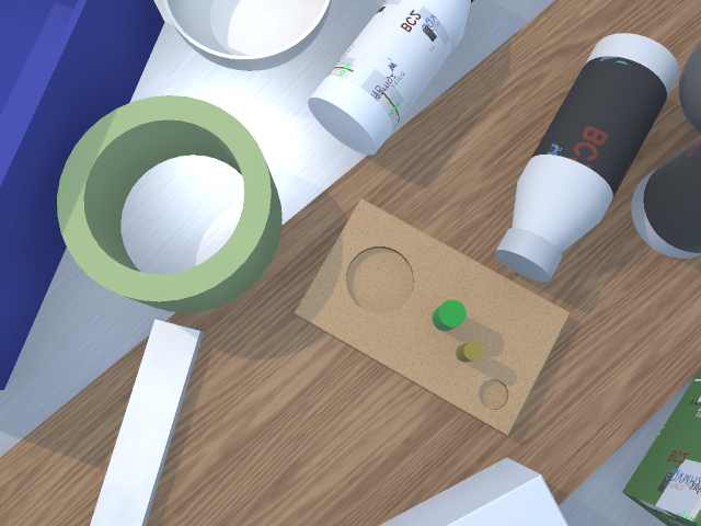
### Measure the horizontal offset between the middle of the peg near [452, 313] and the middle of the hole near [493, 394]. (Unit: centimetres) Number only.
4.5

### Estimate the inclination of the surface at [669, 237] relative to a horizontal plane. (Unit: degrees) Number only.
90

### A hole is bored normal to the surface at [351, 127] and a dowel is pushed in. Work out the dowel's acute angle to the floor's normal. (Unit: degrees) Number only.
90

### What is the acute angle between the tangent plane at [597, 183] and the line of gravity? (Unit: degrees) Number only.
66

